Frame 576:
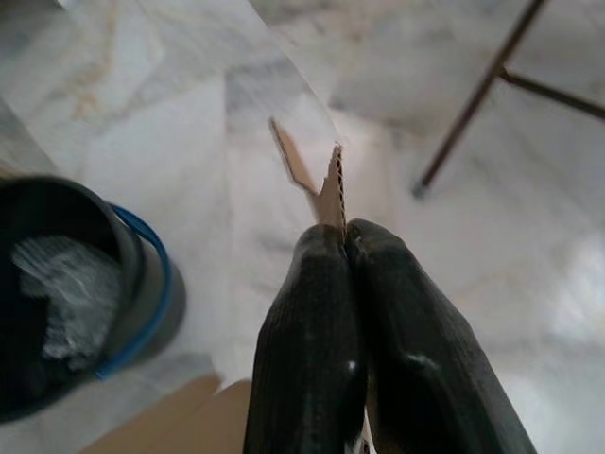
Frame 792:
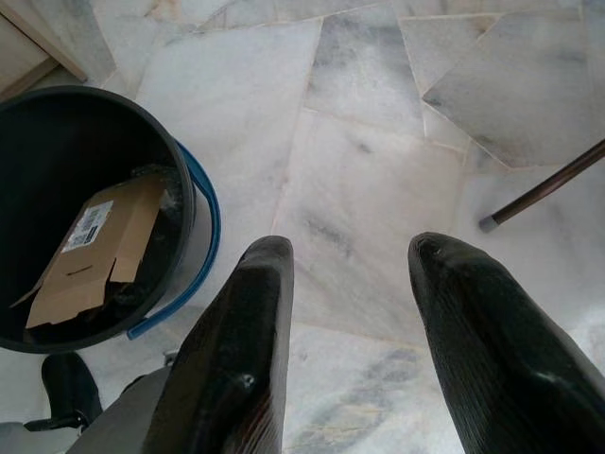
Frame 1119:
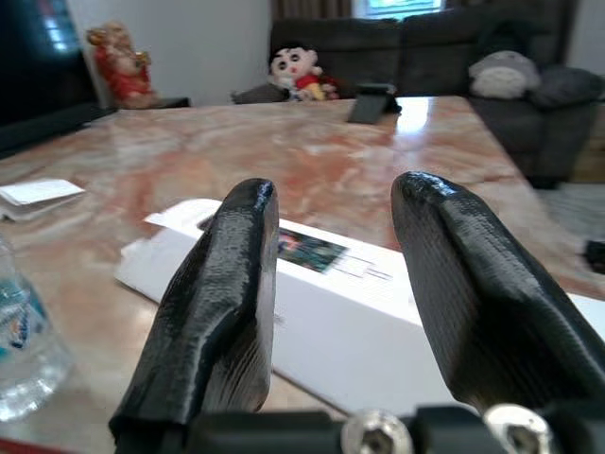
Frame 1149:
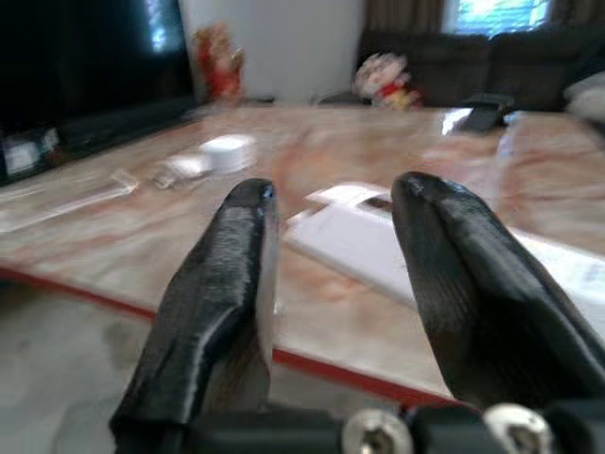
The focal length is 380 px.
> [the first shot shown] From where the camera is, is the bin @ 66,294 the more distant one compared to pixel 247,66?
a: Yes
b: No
b
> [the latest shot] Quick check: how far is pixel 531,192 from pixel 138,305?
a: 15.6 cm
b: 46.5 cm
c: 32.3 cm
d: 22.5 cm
b
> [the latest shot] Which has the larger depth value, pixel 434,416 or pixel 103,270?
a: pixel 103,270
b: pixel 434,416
a
